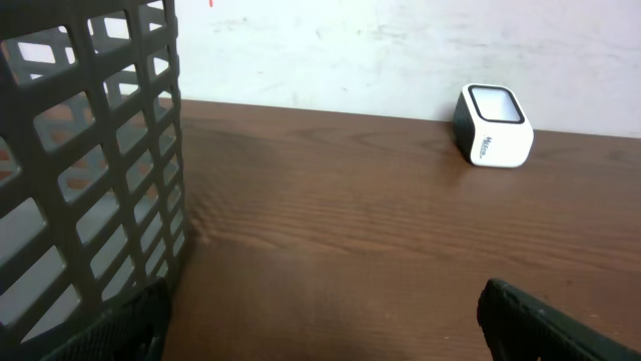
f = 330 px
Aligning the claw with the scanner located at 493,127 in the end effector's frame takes 23.1 centimeters to the right and 5.6 centimeters down.
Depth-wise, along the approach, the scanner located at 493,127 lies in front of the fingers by 35.6 centimeters.
